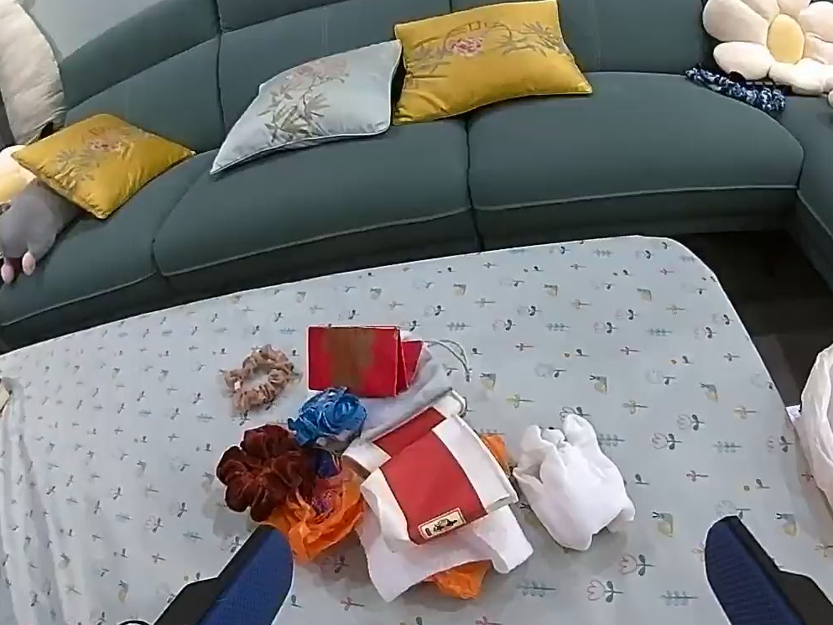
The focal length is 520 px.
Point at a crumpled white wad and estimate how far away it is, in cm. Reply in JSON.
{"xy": [576, 479], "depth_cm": 35.0}
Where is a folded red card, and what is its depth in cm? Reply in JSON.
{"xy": [358, 356], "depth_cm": 39.3}
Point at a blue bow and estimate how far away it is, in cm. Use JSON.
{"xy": [324, 416], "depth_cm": 37.8}
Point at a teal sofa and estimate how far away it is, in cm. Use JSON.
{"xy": [576, 164], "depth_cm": 89.4}
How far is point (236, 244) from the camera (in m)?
0.933
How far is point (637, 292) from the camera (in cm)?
52.2
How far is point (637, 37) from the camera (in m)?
1.155
